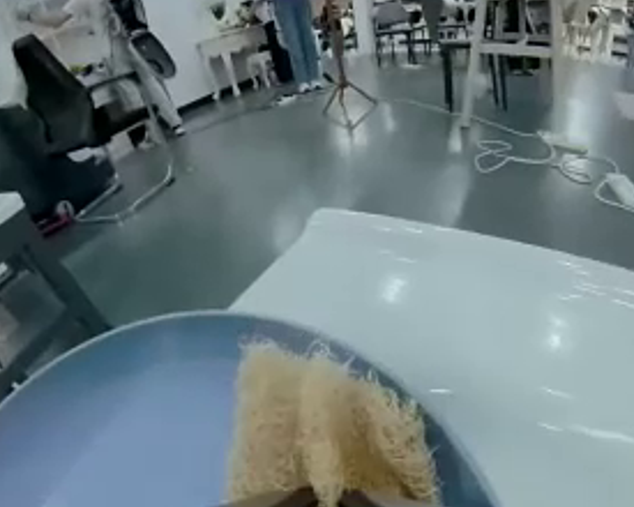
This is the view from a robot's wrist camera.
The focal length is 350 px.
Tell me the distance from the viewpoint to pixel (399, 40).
4.06 meters, roughly.
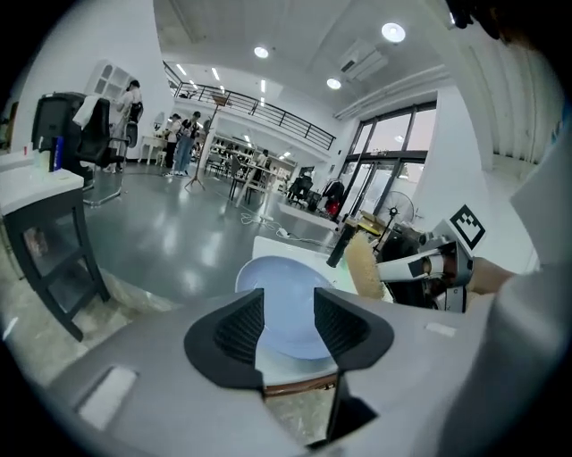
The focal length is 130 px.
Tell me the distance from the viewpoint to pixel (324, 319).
0.08 meters, roughly.
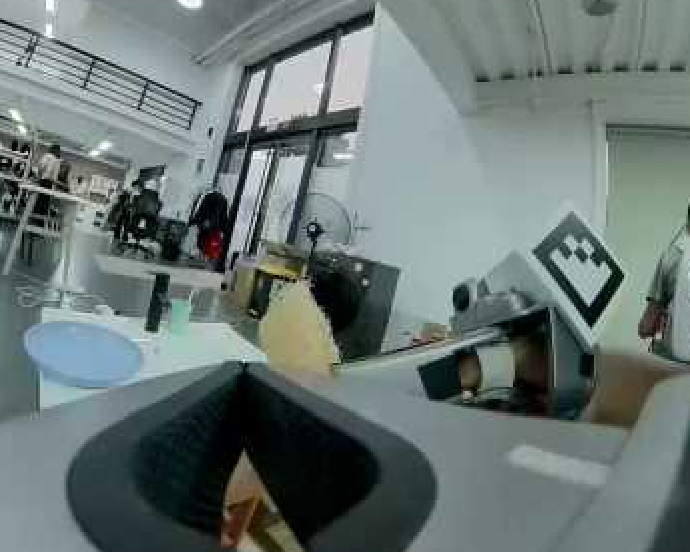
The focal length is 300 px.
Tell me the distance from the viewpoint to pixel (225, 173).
4.97 meters, roughly.
